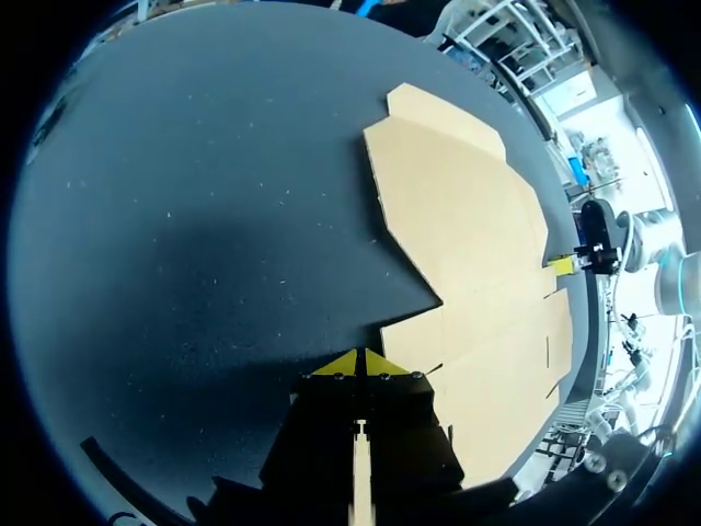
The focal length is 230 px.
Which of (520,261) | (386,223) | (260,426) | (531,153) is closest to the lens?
(260,426)

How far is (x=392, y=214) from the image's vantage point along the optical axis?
125mm

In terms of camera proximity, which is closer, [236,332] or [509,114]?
[236,332]

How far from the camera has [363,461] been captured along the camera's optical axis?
0.302 feet

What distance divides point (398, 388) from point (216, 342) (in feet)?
0.24

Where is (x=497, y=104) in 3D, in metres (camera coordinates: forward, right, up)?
(0.311, 0.277, 0.334)

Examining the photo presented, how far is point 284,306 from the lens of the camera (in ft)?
0.31

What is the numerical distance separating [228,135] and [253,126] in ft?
0.05

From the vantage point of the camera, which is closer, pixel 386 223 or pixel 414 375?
pixel 414 375

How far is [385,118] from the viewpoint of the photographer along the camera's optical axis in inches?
5.70

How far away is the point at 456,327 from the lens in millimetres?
136

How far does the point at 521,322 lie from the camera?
180mm

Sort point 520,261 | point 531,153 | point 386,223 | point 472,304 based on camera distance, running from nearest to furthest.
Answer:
point 386,223
point 472,304
point 520,261
point 531,153

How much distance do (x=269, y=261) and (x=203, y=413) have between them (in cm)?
7.8

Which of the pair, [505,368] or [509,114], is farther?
[509,114]

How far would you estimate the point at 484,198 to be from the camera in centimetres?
18.0

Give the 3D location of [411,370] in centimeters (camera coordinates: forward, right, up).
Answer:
(11.5, 2.8, -5.4)

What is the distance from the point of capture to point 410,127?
6.06 inches

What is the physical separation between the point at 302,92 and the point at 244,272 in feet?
0.41

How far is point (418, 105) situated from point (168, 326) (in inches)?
9.25

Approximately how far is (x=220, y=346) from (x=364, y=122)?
0.16 metres

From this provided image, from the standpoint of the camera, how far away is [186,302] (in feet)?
0.25

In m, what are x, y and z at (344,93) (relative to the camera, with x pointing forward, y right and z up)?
(0.134, -0.012, 0.131)
